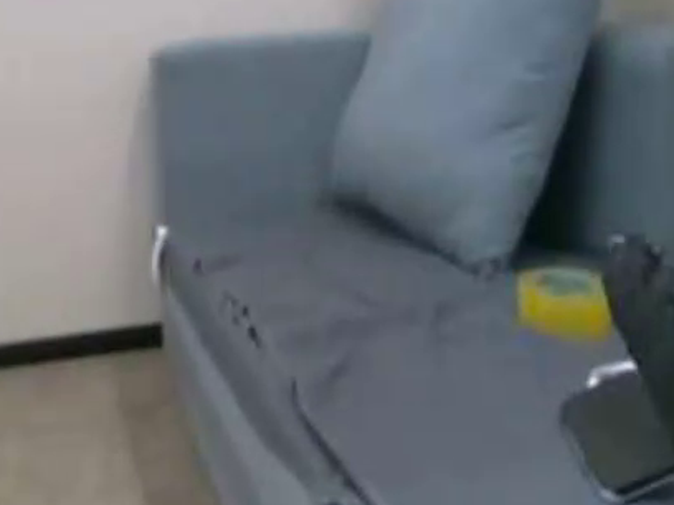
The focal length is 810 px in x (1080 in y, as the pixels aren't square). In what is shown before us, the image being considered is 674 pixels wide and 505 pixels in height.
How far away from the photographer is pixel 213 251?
145.3 cm

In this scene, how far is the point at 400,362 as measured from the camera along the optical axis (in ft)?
3.35

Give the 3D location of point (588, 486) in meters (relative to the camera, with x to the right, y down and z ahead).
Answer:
(0.225, 0.161, 0.786)

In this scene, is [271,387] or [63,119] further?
[63,119]

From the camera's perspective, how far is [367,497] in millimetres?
737

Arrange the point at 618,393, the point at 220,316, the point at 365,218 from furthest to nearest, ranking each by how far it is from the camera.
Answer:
the point at 365,218 → the point at 220,316 → the point at 618,393

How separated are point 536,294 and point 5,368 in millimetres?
1338

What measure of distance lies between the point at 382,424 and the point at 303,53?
3.718 ft

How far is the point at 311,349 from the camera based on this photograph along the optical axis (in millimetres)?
1028

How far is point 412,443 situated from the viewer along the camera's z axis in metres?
0.83

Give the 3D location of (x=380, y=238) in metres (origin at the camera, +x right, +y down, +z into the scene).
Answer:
(0.076, -0.020, 1.566)

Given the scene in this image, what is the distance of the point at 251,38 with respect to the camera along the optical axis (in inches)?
74.59

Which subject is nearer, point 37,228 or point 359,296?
point 359,296

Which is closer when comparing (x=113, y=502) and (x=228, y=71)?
(x=113, y=502)

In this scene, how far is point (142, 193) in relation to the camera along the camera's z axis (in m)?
1.97

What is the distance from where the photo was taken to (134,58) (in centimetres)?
190.9

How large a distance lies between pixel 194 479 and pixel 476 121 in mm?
695

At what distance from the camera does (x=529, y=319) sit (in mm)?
1145

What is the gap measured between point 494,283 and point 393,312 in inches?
8.13

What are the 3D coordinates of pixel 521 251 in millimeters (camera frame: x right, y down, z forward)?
(304, -1, 1445)

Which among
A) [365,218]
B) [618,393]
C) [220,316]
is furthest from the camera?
[365,218]

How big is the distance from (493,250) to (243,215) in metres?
0.66

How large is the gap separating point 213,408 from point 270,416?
307mm
